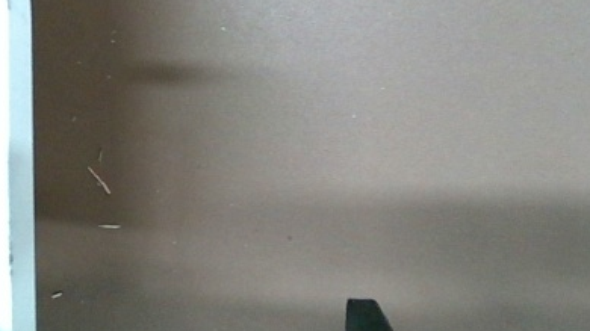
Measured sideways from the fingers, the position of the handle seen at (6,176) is 3.5 centimetres to the left.
